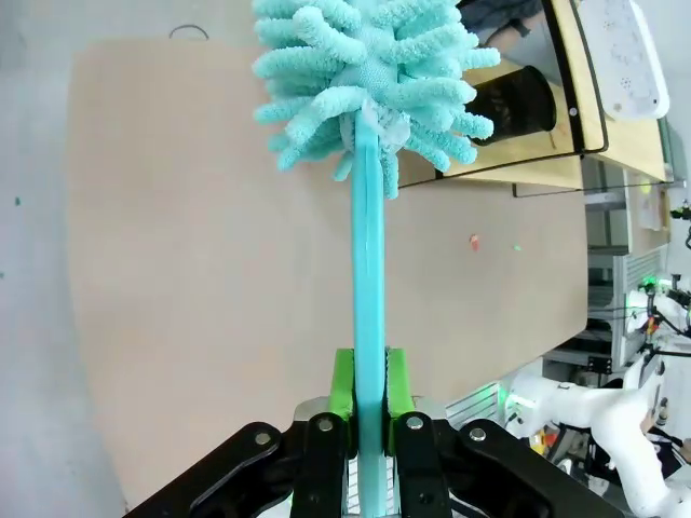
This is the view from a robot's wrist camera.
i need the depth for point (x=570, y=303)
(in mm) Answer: Its depth is about 944 mm.
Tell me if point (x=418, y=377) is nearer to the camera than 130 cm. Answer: Yes.
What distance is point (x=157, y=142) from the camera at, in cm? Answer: Around 41.3 cm.
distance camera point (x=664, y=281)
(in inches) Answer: Looks like 76.5 in.
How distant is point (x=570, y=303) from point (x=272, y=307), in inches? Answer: About 32.9 in.
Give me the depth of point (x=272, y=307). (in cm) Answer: Looks like 50.0 cm.
